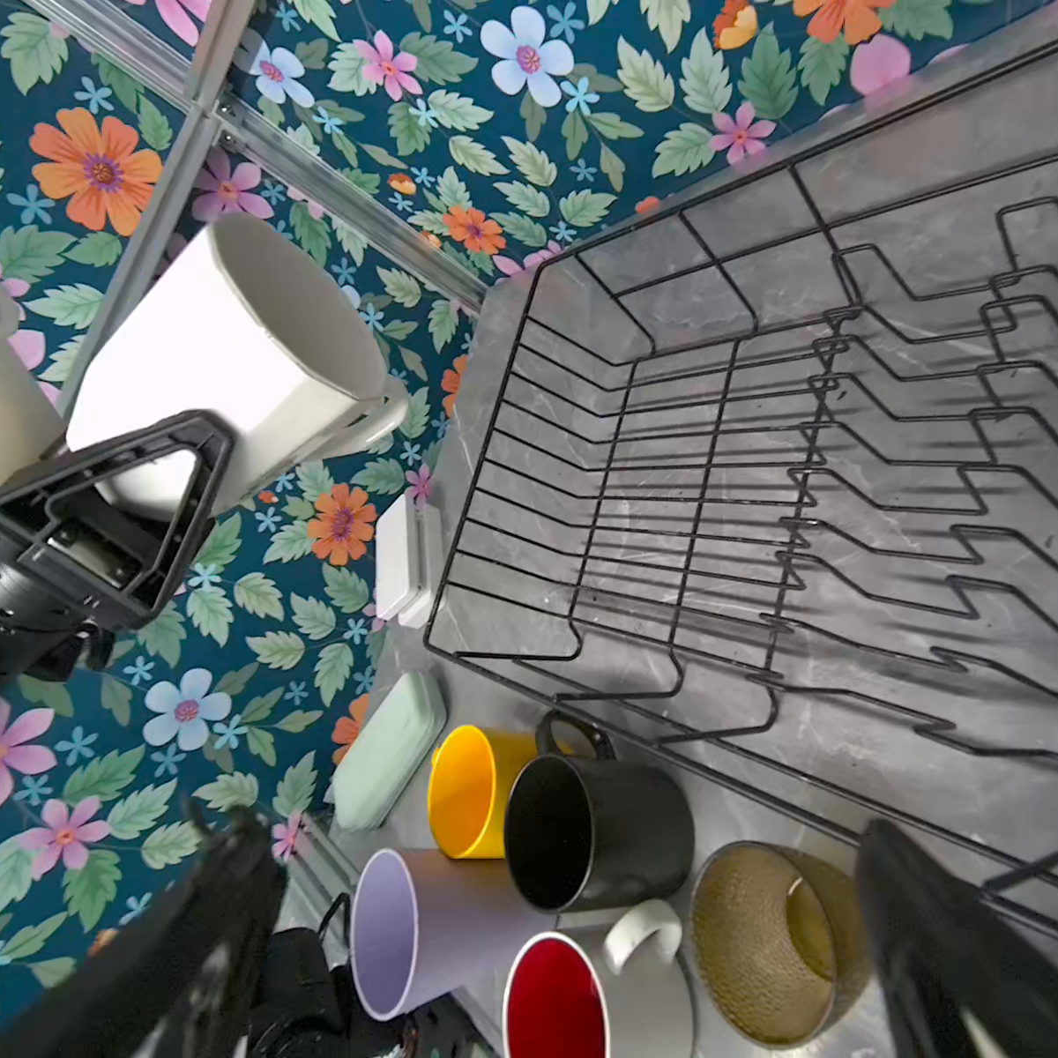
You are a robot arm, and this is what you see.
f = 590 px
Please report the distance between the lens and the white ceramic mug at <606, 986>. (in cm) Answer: The camera is 31.3 centimetres from the white ceramic mug at <606, 986>.
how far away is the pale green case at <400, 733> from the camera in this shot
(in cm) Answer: Close to 59.7 centimetres.
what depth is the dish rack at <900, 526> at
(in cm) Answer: It's roughly 35.2 centimetres from the lens.
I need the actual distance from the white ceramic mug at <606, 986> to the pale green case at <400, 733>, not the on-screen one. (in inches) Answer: About 13.4 inches, straight-line.
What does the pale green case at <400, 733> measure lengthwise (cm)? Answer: 17.4 centimetres.
